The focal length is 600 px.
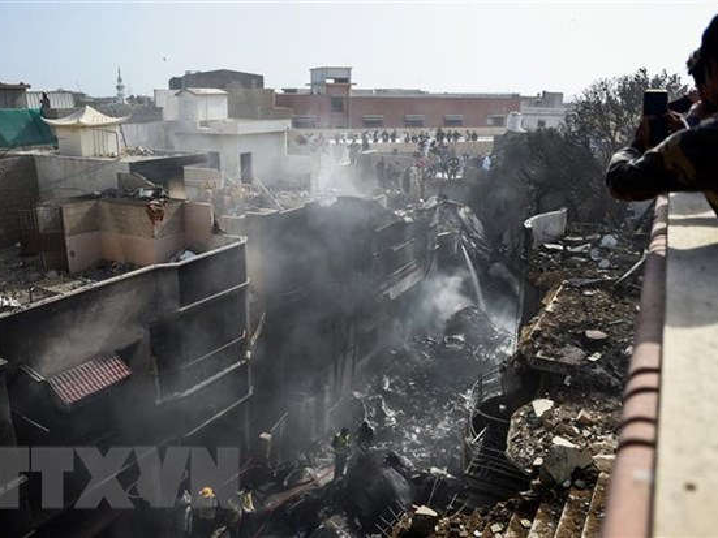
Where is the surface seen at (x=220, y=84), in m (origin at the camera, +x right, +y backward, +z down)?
(-10.57, -45.55, -14.16)

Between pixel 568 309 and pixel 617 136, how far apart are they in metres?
15.9

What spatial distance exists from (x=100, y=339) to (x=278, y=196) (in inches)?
541

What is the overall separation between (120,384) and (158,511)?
3714mm

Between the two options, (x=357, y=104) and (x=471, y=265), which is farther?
(x=357, y=104)

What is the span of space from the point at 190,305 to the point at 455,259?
754 inches

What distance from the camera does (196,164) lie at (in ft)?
72.1

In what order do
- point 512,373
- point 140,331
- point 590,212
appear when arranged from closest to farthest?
point 512,373 → point 140,331 → point 590,212

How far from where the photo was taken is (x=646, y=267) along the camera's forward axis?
8.39 feet

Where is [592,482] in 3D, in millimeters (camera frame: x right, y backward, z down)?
(2293, -5918, 2102)

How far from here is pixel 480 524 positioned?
21.7 ft

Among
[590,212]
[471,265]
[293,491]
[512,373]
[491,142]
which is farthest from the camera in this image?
[491,142]

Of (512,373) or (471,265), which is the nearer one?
(512,373)

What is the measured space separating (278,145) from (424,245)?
29.9 ft

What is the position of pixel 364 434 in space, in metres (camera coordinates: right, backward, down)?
(0.16, -18.05, 5.00)

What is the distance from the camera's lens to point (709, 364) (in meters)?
1.56

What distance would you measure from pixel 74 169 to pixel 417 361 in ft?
49.0

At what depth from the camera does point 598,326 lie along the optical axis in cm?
953

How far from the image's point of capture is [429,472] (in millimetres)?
16503

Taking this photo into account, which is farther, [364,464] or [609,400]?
[364,464]

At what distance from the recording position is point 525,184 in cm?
3163

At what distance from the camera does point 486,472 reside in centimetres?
841

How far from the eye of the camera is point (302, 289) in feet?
69.5
